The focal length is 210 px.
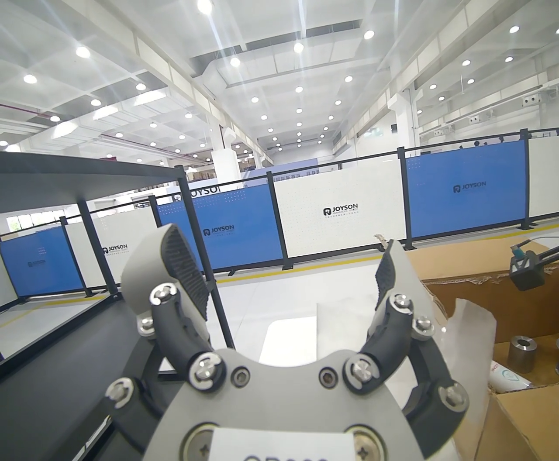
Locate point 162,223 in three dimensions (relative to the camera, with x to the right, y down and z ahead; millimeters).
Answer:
(-1516, -94, 2535)

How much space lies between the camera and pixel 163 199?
2.645 meters

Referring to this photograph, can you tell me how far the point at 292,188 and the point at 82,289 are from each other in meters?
3.266

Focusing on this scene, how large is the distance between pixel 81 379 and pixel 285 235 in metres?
2.226

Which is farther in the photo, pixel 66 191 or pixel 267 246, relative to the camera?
pixel 267 246

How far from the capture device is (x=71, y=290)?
109.76 inches

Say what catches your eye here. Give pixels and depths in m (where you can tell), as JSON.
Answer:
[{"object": "black metal rack", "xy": [86, 183]}, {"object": "box", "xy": [463, 261], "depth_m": 0.422}, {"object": "ring", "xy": [523, 353]}, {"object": "bottle", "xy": [506, 376]}]

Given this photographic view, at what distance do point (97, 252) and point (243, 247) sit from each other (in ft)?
6.328

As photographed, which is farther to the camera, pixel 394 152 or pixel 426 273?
pixel 394 152

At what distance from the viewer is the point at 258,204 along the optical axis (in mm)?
2452

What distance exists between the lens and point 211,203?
8.127ft

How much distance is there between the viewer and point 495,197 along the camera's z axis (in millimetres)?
2292

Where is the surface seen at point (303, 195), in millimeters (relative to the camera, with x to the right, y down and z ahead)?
(217, -404, 2406)

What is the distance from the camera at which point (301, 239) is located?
2520mm

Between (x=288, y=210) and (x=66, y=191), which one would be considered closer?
(x=66, y=191)

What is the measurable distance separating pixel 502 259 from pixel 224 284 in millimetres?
2427

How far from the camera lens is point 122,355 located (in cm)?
37.4

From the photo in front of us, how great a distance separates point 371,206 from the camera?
2389 millimetres
